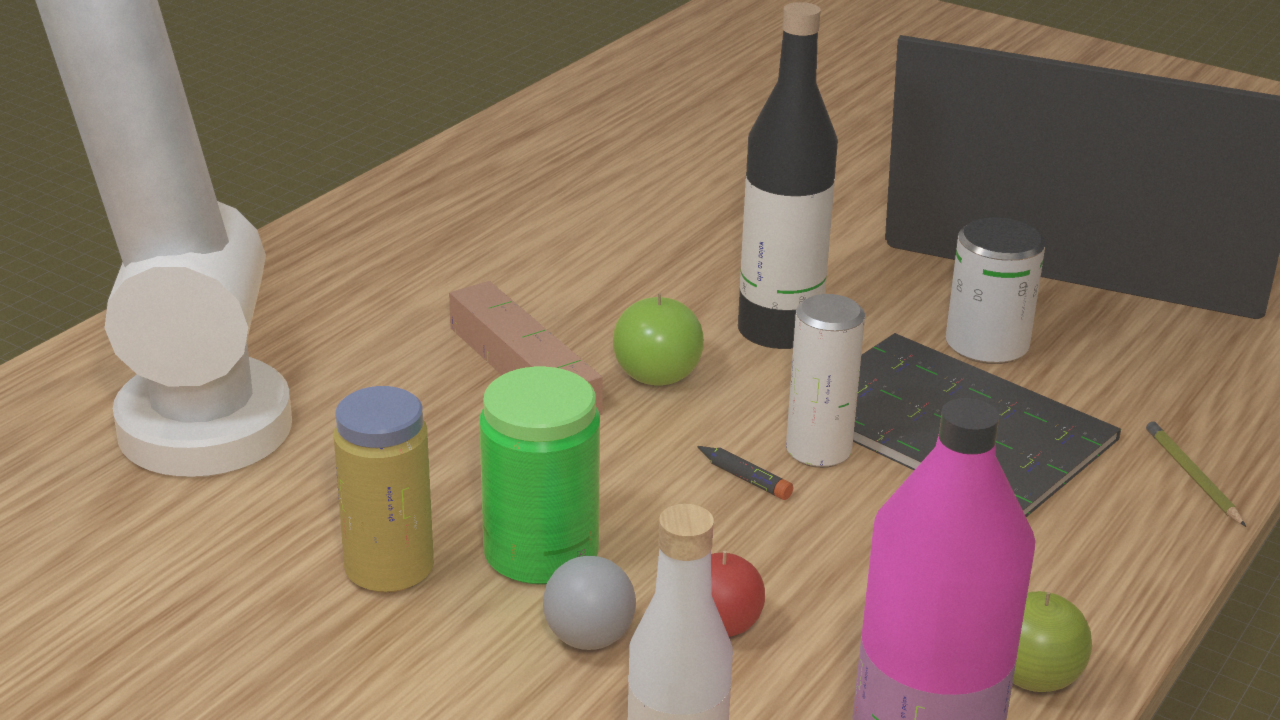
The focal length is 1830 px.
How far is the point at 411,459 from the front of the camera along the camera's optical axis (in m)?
1.259

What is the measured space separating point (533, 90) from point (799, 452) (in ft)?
2.562

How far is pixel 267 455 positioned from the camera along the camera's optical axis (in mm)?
1451

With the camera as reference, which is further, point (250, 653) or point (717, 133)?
point (717, 133)

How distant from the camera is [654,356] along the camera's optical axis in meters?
1.516

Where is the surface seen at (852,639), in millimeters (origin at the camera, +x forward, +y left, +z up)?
(1281, -149, -196)

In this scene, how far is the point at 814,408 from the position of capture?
4.680 ft

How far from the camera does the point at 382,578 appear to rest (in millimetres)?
1300

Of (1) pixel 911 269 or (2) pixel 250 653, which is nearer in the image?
(2) pixel 250 653

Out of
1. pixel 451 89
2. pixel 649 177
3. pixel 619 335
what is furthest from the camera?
pixel 451 89

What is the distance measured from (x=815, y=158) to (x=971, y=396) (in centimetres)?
23.8

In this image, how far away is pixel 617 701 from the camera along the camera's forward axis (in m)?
1.222

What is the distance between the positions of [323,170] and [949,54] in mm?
1933

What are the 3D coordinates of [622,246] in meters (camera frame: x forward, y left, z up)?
(1.771, 0.017, 0.110)

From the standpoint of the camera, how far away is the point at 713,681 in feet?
3.413

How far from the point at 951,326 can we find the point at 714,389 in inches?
8.78

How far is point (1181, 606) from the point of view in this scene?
1.319 metres

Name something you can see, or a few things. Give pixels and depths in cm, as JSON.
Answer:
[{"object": "bottle", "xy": [787, 191], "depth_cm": 153.3}, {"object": "can", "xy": [994, 290], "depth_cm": 155.7}]
